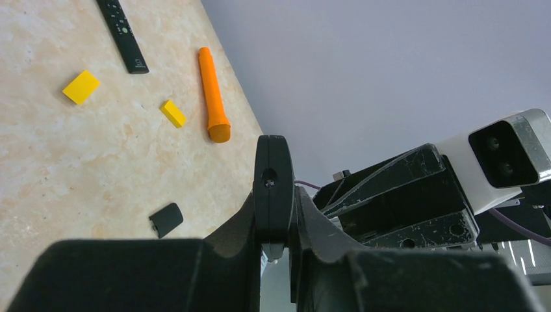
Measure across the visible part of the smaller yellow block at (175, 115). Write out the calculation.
Physical size ≈ 5.4 cm
Endpoints: (163, 102), (184, 125)
Size in the image = √((184 − 163)² + (125 − 102)²) = 31 px
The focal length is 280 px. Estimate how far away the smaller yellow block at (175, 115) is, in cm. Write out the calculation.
Distance = focal length × physical size / size in the image = 280 × 5.4 / 31 = 48.8 cm
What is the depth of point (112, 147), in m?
0.407
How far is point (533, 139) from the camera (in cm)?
16.4
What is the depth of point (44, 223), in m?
0.309
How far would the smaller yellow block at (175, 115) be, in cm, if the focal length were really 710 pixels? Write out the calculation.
Distance = focal length × physical size / size in the image = 710 × 5.4 / 31 = 123.7 cm
